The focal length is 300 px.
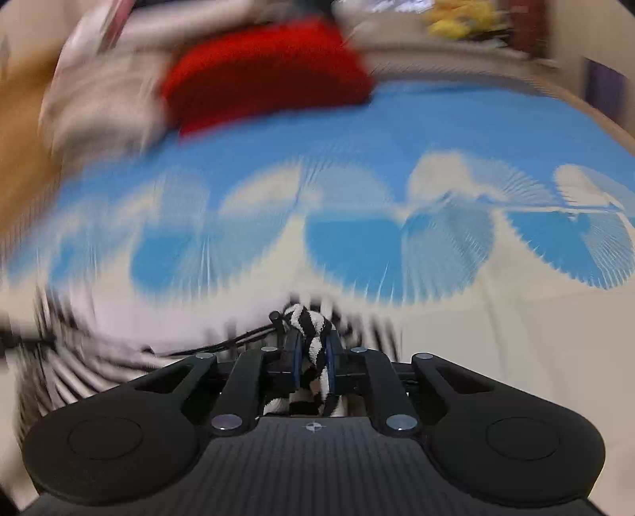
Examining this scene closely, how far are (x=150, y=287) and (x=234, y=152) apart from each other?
38.7cm

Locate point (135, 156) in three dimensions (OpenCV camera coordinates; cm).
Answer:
(-55.6, -34.2, 75.2)

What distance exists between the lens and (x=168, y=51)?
0.630m

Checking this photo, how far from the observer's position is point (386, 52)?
0.953 m

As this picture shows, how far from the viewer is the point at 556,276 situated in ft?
0.876

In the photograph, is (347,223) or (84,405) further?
(347,223)

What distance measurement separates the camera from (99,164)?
0.786 metres

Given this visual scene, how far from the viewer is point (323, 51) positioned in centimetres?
57.9

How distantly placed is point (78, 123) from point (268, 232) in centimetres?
86.1

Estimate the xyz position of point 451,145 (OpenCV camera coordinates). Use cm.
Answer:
(26.3, -23.5, 49.7)

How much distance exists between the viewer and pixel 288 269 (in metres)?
0.357

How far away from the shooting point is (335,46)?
0.595m

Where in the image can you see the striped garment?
(310,325)

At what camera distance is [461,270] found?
0.999 feet

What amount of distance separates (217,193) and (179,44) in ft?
1.869

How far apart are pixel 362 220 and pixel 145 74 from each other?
0.798 metres

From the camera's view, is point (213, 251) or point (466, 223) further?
point (213, 251)

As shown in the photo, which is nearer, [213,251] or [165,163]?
[213,251]
